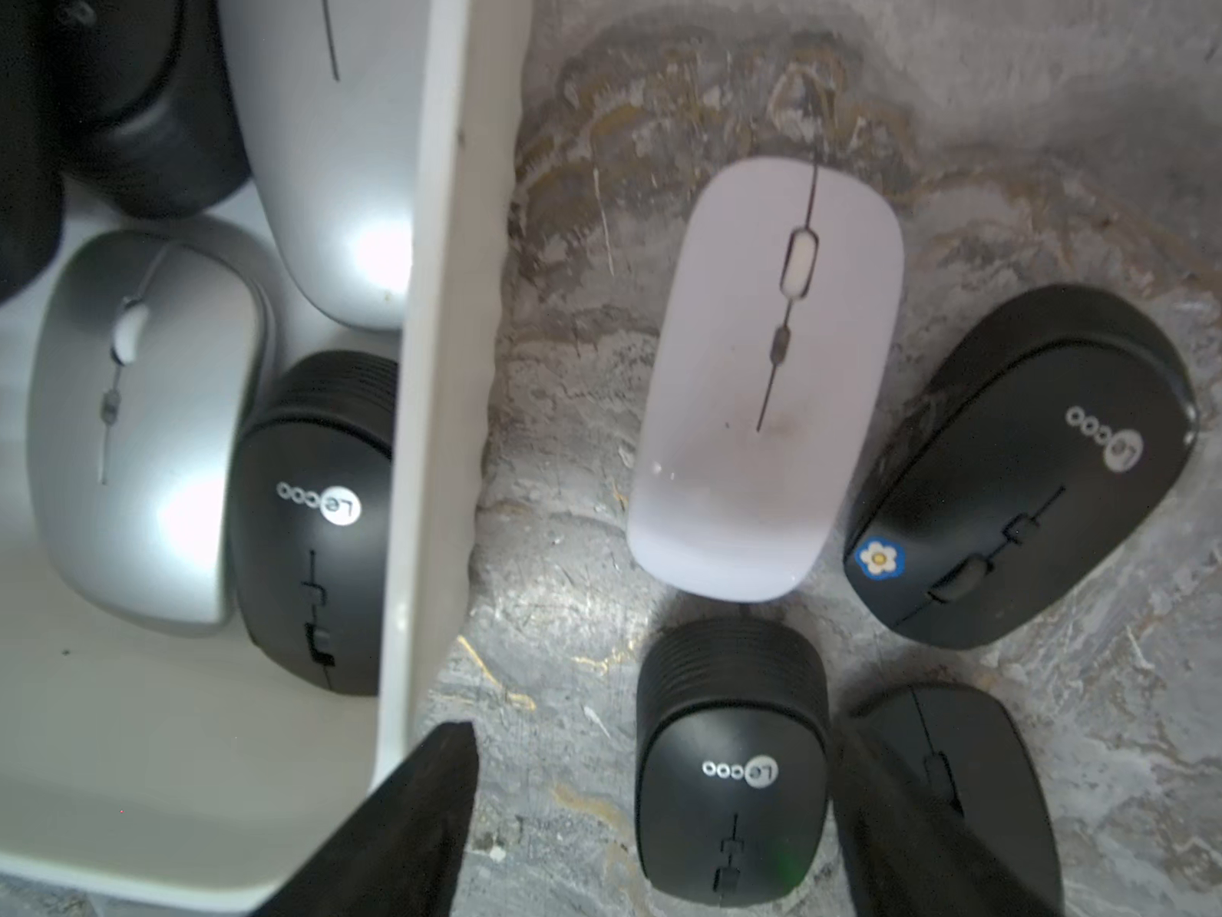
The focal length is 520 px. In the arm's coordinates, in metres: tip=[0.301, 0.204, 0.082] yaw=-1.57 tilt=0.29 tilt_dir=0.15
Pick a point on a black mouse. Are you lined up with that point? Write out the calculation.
Black mouse: at (1041, 452)
Going straight down, the gripper lands at: (669, 581)
Gap right in the picture ≈ 0.089 m
Gap up in the picture ≈ 0.046 m
Picture right, in the arm's axes = (cos(yaw), sin(yaw)) = (cos(-1.57), sin(-1.57)) = (0.001, -1.000)
Picture up, in the arm's axes = (-sin(yaw), cos(yaw)) = (1.000, 0.001)
Move = gap right × picture right + gap up × picture up = 0.089 × (0.001, -1.000) + 0.046 × (1.000, 0.001) = (0.046, -0.089) m
Goal = tip + move = (0.301, 0.204) + (0.046, -0.089) = (0.347, 0.115) m
Distance to move = √(0.046² + (-0.089)²) = 0.100 m
Lined up (within 0.02 m)? 0.100 ≥ 0.02, so no
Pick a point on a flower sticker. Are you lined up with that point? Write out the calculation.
Flower sticker: at (882, 558)
Going straight down, the gripper lands at: (669, 581)
Gap right in the picture ≈ 0.059 m
Gap up in the picture ≈ 0.016 m
Picture right, in the arm's axes = (cos(yaw), sin(yaw)) = (cos(-1.57), sin(-1.57)) = (0.001, -1.000)
Picture up, in the arm's axes = (-sin(yaw), cos(yaw)) = (1.000, 0.001)
Move = gap right × picture right + gap up × picture up = 0.059 × (0.001, -1.000) + 0.016 × (1.000, 0.001) = (0.016, -0.059) m
Goal = tip + move = (0.301, 0.204) + (0.016, -0.059) = (0.317, 0.145) m
Distance to move = √(0.016² + (-0.059)²) = 0.061 m
Lined up (within 0.02 m)? 0.061 ≥ 0.02, so no
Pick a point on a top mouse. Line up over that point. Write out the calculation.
Top mouse: at (324, 65)
Going straight down, the gripper lands at: (669, 581)
Gap right in the picture ≈ -0.078 m
Gap up in the picture ≈ 0.125 m
Picture right, in the arm's axes = (cos(yaw), sin(yaw)) = (cos(-1.57), sin(-1.57)) = (0.001, -1.000)
Picture up, in the arm's axes = (-sin(yaw), cos(yaw)) = (1.000, 0.001)
Move = gap right × picture right + gap up × picture up = -0.078 × (0.001, -1.000) + 0.125 × (1.000, 0.001) = (0.125, 0.078) m
Goal = tip + move = (0.301, 0.204) + (0.125, 0.078) = (0.426, 0.282) m
Distance to move = √(0.125² + 0.078²) = 0.147 m
Lined up before moving (within 0.02 m)? 0.147 ≥ 0.02, so no
